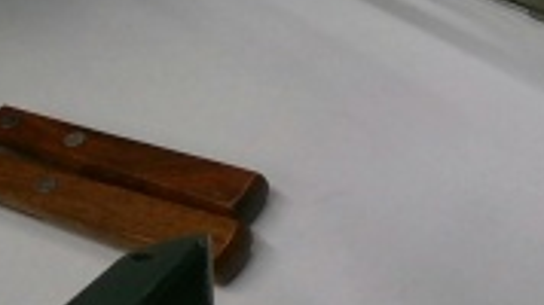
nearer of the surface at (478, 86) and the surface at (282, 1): surface at (478, 86)
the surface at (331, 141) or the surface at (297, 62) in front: surface at (331, 141)
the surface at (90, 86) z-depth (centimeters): 24.4
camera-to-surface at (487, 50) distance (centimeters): 21.3
